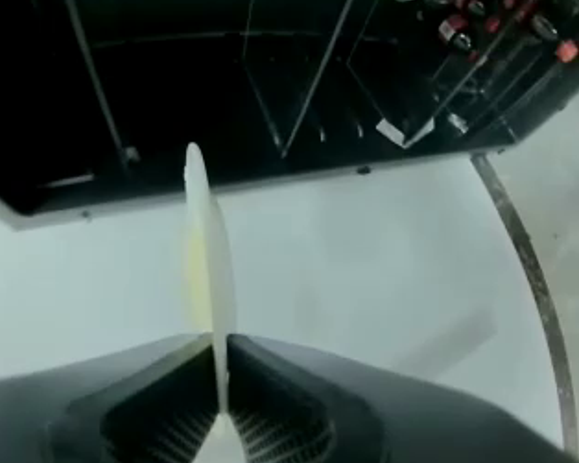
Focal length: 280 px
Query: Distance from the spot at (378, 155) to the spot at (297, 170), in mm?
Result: approx. 140 millimetres
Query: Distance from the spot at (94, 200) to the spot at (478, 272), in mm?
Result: approx. 683 millimetres
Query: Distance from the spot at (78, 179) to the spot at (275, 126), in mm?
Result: approx. 266 millimetres
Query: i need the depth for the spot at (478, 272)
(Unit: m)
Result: approx. 0.545 metres
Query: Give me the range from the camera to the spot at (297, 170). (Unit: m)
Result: approx. 0.361 metres
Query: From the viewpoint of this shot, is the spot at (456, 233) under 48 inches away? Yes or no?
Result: yes
